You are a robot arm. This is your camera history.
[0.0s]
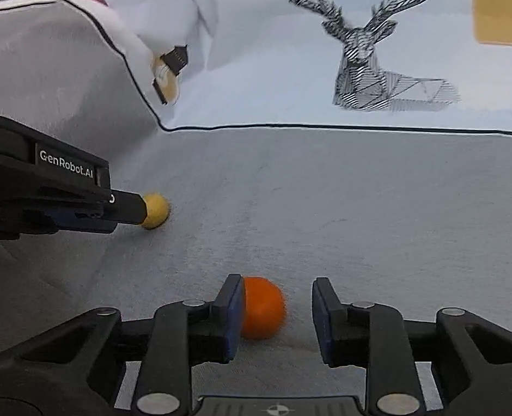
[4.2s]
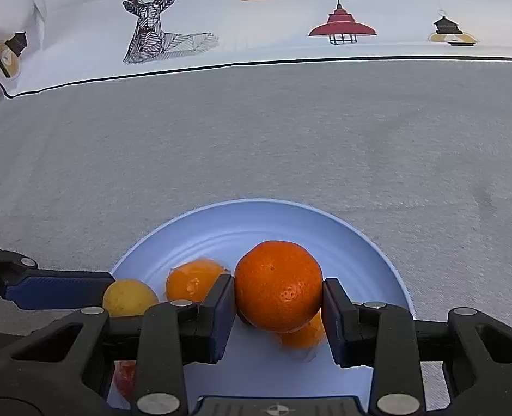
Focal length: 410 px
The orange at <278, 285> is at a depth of fourteen centimetres.
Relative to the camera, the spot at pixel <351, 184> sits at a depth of thirty centimetres.
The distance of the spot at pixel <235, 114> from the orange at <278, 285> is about twenty-seven centimetres.
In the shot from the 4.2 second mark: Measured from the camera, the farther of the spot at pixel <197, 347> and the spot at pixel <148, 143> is the spot at pixel <148, 143>.
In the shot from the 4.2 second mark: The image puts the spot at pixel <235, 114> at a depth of thirty-eight centimetres.
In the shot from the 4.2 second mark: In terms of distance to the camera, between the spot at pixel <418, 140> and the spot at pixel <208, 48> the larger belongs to the spot at pixel <208, 48>.
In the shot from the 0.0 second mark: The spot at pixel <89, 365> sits seven centimetres from the camera.
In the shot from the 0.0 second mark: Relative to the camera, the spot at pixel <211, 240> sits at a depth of thirty centimetres.
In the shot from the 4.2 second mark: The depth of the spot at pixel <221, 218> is twenty-eight centimetres.
